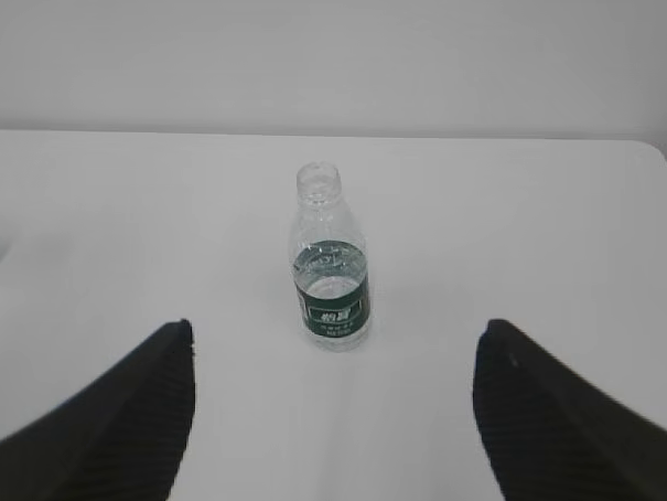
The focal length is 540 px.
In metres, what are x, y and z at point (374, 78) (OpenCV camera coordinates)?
(0.047, -0.198, 0.616)

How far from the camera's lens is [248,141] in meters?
0.670

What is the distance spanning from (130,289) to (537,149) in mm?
468

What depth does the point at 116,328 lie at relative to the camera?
49.0cm

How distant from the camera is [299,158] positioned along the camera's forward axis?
0.642 metres

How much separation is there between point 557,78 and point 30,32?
1.961ft

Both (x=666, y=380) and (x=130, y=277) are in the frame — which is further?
(x=130, y=277)

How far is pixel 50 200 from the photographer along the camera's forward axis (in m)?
0.615

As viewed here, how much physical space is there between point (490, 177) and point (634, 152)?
16.9 cm

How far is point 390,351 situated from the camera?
18.02 inches

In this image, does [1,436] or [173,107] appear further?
[173,107]

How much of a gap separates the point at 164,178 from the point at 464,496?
1.499 feet

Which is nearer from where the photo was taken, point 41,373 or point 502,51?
point 41,373

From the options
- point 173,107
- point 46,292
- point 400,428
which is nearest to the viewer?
point 400,428

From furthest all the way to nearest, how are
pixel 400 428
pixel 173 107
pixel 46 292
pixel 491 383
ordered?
pixel 173 107
pixel 46 292
pixel 400 428
pixel 491 383

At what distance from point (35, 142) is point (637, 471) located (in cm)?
76.9

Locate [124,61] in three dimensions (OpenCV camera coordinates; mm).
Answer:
(-246, -222, 632)

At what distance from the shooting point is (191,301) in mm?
505

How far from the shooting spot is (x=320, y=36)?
58.2 centimetres

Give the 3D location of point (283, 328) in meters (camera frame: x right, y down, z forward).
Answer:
(-0.044, 0.068, 0.480)

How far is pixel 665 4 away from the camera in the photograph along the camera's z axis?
1.704ft

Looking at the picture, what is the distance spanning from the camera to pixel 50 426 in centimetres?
8.0

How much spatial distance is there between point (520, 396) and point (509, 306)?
0.405 metres
